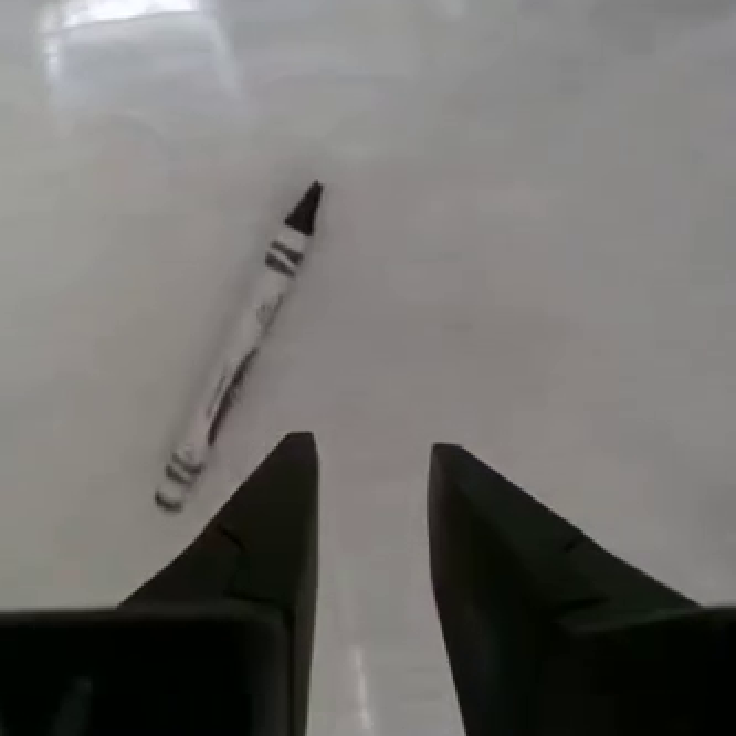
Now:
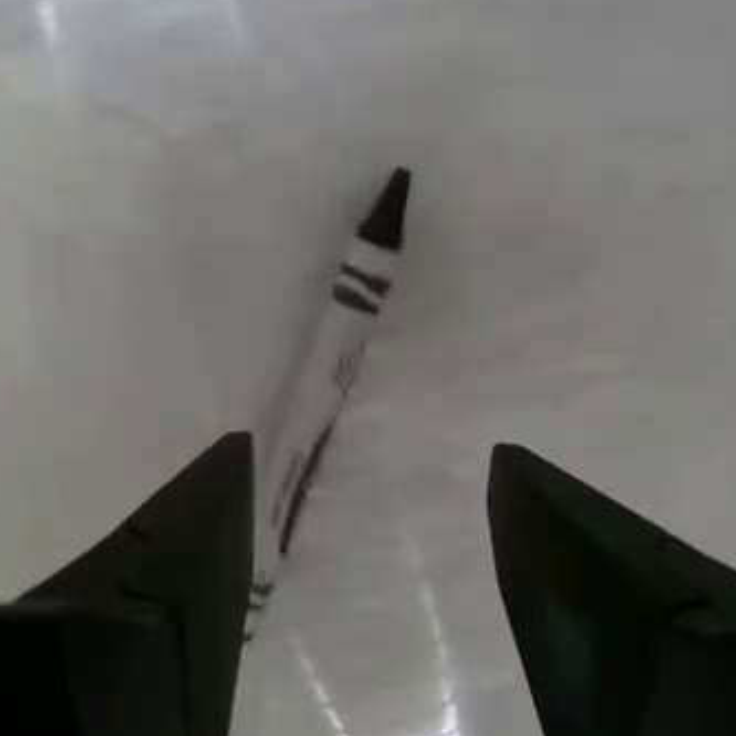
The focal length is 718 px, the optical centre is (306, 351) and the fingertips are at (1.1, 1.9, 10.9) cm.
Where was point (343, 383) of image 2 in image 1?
[265, 321]
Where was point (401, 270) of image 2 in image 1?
[312, 250]
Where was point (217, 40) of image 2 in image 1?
[207, 82]
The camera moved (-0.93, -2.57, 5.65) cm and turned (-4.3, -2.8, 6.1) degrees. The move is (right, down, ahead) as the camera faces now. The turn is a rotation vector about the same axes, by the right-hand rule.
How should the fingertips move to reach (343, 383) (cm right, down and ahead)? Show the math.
In image 1: (265, 321)
Lens distortion: small
Corrected for the turn = (265, 321) rotated by (4.3, 2.8, -6.1) degrees = (294, 270)
Disparity in y = 270 - 383 = -113 px
Pixels from centre = 270 - 351 = -81 px
Depth = (focal length × move down - pixels from centre × move ahead) / disparity = (718 × (-2.57) - (-81) × 5.65) / (-113) = (-1845.26 - (-457.65)) / (-113) = -1387.61 / (-113) = 12.3 cm
Right of the camera = (x - centre x) × depth / focal length = (343 - 306) × 12.3 / 718 = 0.6 cm
Down from the camera = (y - centre y) × depth / focal length = (383 - 351) × 12.3 / 718 = 0.5 cm
From the fingertips = (right, down, depth) - fingertips = (0.6, 0.5, 12.3) - (1.1, 1.9, 10.9) = (-0.5, -1.4, 1.4) cm
Would closing now pinch that exact spot? no
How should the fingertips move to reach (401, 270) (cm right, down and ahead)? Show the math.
In image 1: (312, 250)
Lens distortion: small
Corrected for the turn = (312, 250) rotated by (4.3, 2.8, -6.1) degrees = (334, 192)
Disparity in y = 192 - 270 = -78 px
Pixels from centre = 192 - 351 = -159 px
Depth = (focal length × move down - pixels from centre × move ahead) / disparity = (718 × (-2.57) - (-159) × 5.65) / (-78) = (-1845.26 - (-898.35)) / (-78) = -946.91 / (-78) = 12.1 cm
Right of the camera = (x - centre x) × depth / focal length = (401 - 306) × 12.1 / 718 = 1.6 cm
Down from the camera = (y - centre y) × depth / focal length = (270 - 351) × 12.1 / 718 = -1.4 cm
From the fingertips = (right, down, depth) - fingertips = (1.6, -1.4, 12.1) - (1.1, 1.9, 10.9) = (0.5, -3.3, 1.2) cm
Would closing now pinch that exact spot? no
